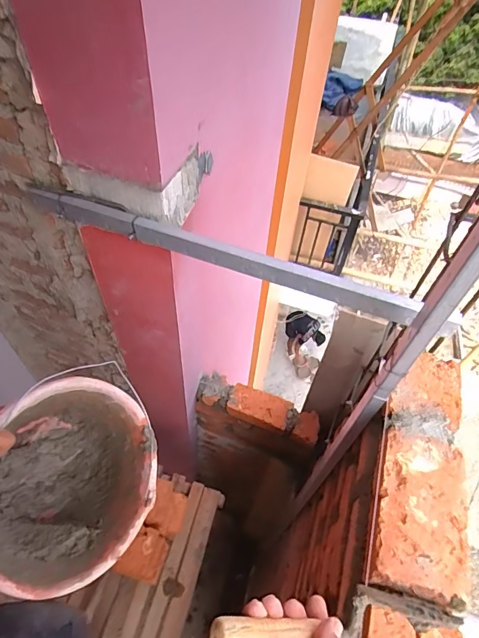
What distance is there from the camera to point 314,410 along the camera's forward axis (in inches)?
52.18

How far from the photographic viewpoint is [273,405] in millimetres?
1377

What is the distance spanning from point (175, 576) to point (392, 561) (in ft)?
3.162

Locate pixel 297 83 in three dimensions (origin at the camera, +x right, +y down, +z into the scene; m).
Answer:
(0.270, -1.109, 1.923)

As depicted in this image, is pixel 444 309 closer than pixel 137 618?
Yes

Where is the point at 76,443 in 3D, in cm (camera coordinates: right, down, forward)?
(-27.3, 20.8, 69.0)

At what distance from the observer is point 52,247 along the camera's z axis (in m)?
0.930

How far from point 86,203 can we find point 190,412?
2.910 ft

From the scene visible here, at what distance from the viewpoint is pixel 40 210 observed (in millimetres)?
837

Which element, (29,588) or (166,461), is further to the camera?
(166,461)

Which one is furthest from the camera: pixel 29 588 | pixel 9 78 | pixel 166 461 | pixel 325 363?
pixel 166 461

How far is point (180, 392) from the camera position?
1270mm

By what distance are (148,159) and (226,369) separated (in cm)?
117.2

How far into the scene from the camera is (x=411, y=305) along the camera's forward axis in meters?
0.574

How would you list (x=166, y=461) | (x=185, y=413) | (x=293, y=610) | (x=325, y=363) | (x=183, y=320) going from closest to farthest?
(x=293, y=610), (x=183, y=320), (x=325, y=363), (x=185, y=413), (x=166, y=461)

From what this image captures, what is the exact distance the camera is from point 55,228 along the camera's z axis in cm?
87.6

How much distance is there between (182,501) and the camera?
4.130 feet

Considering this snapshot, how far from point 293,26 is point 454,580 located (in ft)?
5.020

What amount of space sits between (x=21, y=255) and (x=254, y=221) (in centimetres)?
81.5

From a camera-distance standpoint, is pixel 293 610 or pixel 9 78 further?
pixel 9 78

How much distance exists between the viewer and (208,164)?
815mm

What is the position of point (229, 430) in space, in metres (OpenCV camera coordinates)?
(-0.037, 0.404, 1.501)

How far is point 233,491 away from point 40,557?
63.95 inches
